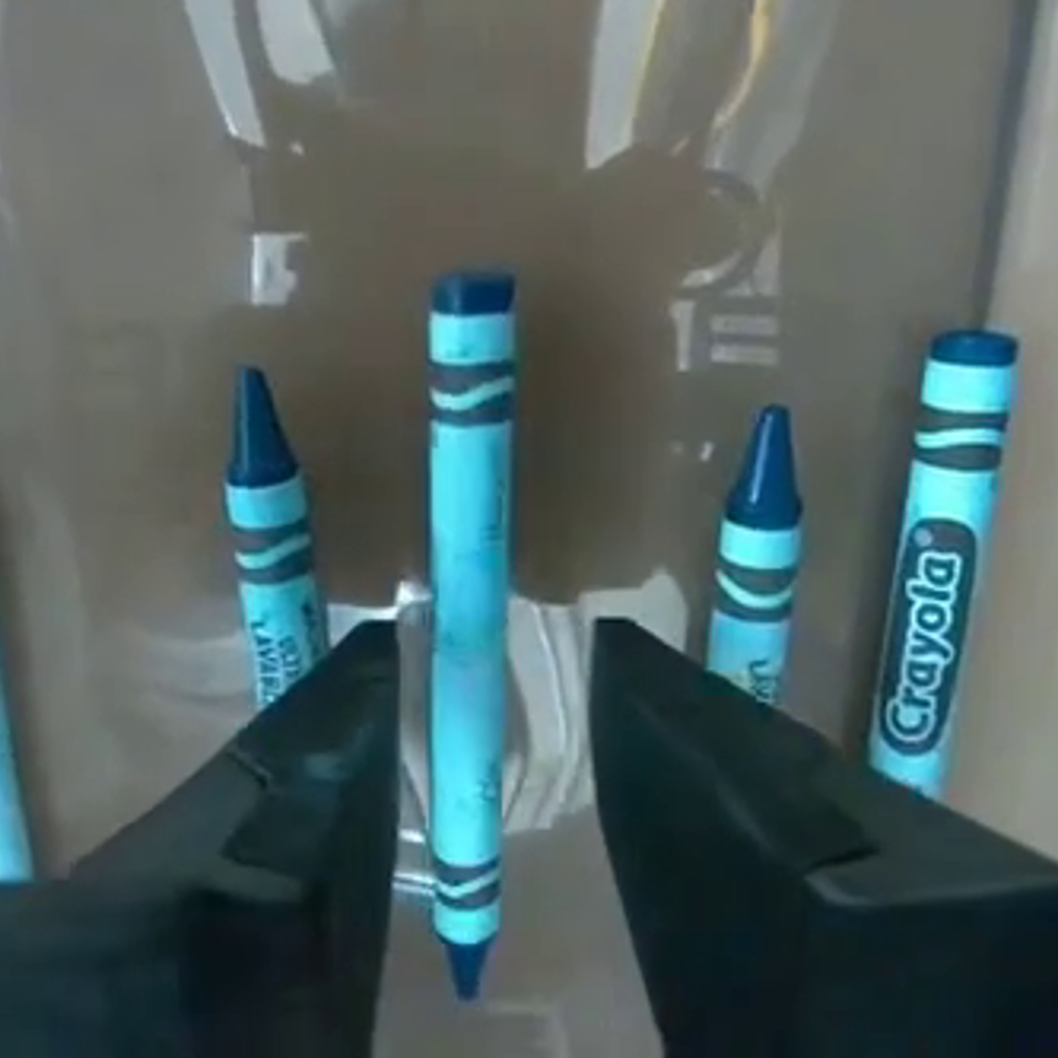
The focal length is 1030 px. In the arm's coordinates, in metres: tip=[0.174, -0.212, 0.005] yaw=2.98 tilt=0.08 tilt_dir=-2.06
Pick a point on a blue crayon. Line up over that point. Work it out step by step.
Blue crayon: pixel (465, 595)
Where the gripper would land: (499, 664)
Gap right in the image ≈ -0.003 m
Gap up in the image ≈ 0.009 m
Image right, in the arm's axes = (cos(yaw), sin(yaw)) = (cos(2.98), sin(2.98)) = (-0.987, 0.161)
Image up, in the arm's axes = (-sin(yaw), cos(yaw)) = (-0.161, -0.987)
Move = gap right · image right + gap up · image up = -0.003 · (-0.987, 0.161) + 0.009 · (-0.161, -0.987) = (0.002, -0.009) m
Target = tip + move = (0.174, -0.212) + (0.002, -0.009) = (0.176, -0.221) m
Distance to move = √(0.002² + (-0.009)²) = 0.009 m
Lined up already (within 0.02 m)? 0.009 < 0.02, so yes
